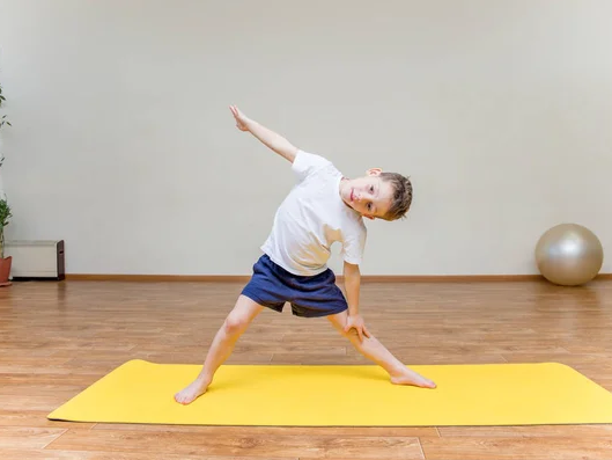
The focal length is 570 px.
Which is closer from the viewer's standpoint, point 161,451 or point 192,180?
point 161,451

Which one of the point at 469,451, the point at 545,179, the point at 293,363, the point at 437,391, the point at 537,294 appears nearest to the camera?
the point at 469,451

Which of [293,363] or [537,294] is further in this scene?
[537,294]

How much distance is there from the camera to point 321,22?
17.2ft

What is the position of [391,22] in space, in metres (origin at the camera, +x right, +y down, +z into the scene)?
(0.79, -1.90, 5.22)

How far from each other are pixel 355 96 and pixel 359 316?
353 centimetres

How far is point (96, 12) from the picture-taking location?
5.43 m

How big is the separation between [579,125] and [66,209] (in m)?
4.89

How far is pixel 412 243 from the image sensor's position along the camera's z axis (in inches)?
207

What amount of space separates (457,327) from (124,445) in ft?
6.99

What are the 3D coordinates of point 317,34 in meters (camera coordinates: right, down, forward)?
(0.11, -1.81, 5.26)

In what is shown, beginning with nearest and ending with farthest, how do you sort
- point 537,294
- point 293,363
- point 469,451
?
point 469,451, point 293,363, point 537,294

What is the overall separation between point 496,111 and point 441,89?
55 centimetres

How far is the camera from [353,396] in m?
2.02

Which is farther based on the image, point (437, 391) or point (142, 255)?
point (142, 255)

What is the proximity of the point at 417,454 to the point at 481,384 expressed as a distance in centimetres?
68

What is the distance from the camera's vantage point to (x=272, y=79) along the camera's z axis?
5.31 meters

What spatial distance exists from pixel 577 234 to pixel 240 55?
11.1ft

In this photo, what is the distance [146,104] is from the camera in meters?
5.41

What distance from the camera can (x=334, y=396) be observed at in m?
2.02

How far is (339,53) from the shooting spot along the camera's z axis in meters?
5.26

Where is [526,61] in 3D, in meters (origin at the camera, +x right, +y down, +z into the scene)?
(2.03, -1.54, 5.19)

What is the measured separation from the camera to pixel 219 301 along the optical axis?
13.7 ft
